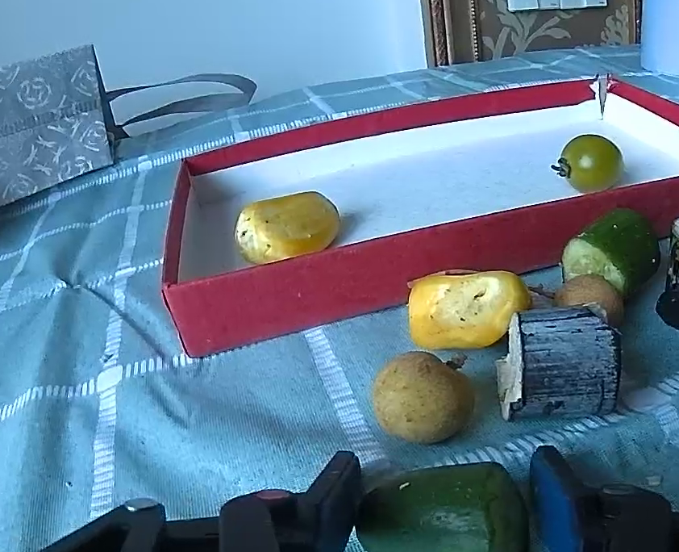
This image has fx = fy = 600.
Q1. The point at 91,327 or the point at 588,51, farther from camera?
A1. the point at 588,51

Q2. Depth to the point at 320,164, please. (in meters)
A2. That's 0.40 meters.

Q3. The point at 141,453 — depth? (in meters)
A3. That's 0.20 meters.

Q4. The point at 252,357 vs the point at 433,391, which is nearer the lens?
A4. The point at 433,391 sits closer.

